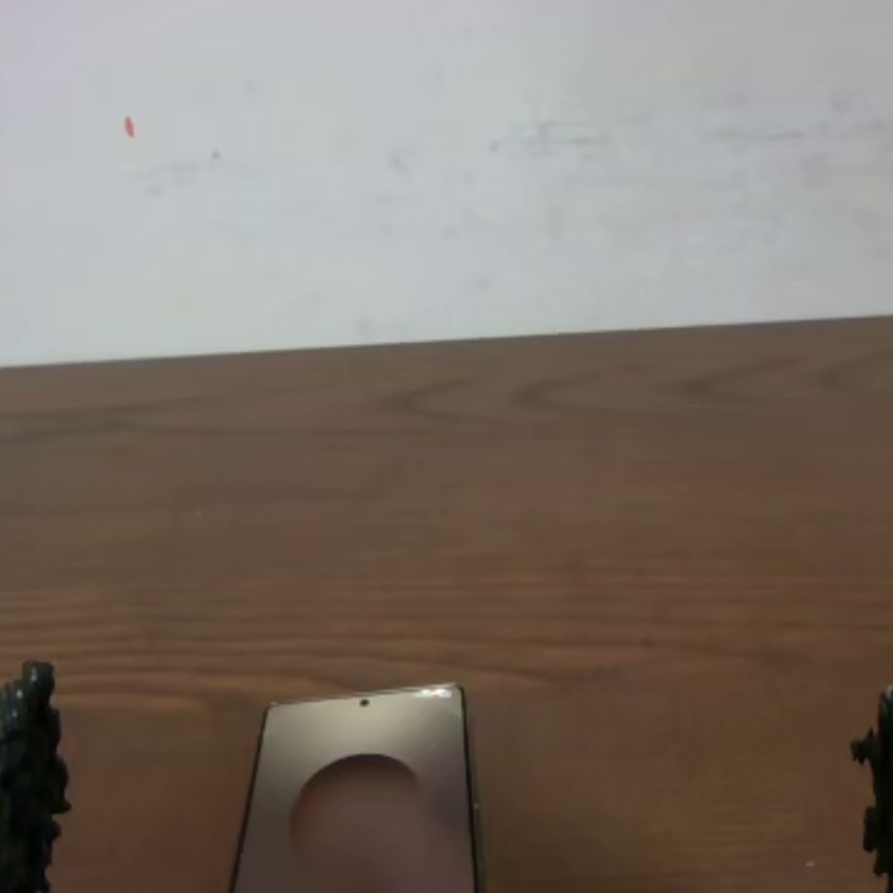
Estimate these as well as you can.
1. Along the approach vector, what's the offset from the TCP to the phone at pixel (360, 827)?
0.115 m.
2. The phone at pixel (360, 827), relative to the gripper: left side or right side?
Left.
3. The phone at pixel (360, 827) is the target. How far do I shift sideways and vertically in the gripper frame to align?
0.041 m to the left and 0.162 m down.
